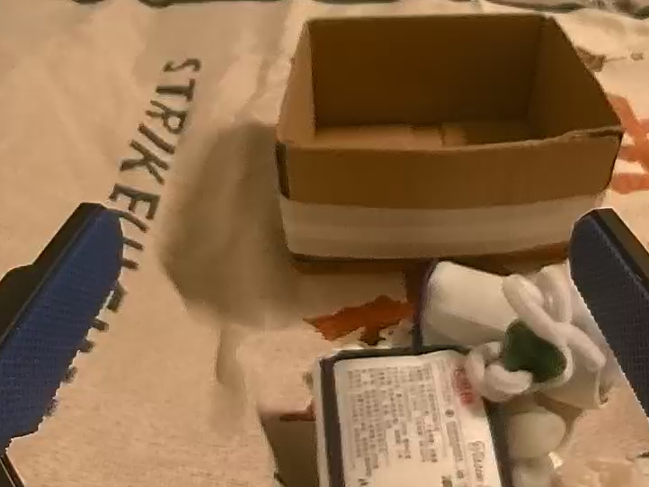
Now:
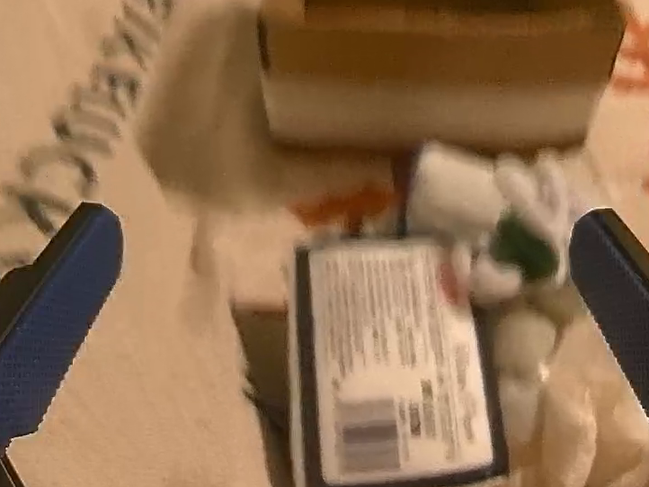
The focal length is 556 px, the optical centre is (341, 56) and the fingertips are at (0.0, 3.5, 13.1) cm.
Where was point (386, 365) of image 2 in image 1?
[408, 463]
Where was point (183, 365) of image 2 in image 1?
[215, 466]
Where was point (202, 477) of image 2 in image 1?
out of view
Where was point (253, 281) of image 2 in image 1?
[278, 389]
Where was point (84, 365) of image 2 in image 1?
[122, 467]
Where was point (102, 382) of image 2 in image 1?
[139, 481]
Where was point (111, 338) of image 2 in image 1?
[145, 443]
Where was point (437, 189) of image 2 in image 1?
[449, 302]
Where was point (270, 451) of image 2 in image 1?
out of view
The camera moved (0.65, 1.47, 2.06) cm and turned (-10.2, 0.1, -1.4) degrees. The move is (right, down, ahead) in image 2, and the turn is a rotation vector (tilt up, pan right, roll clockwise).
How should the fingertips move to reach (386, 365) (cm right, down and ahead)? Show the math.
Same point in image 1: (408, 463)
Lens distortion: too large to triangulate
Depth ~ 19.0 cm
Right of the camera ~ 1.7 cm
Down from the camera ~ 11.9 cm
From the fingertips = (right, down, depth) - fingertips = (1.7, 11.9, 19.0) - (0.0, 3.5, 13.1) = (1.7, 8.4, 5.9) cm
Between the fingers? no
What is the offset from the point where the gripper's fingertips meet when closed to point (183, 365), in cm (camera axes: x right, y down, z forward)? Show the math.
Same point in image 1: (215, 466)
Lens distortion: too large to triangulate
Depth ~ 20.0 cm
Right of the camera ~ -6.6 cm
Down from the camera ~ 12.9 cm
From the fingertips = (right, down, depth) - fingertips = (-6.6, 12.9, 20.0) - (0.0, 3.5, 13.1) = (-6.6, 9.4, 6.9) cm
Between the fingers? no
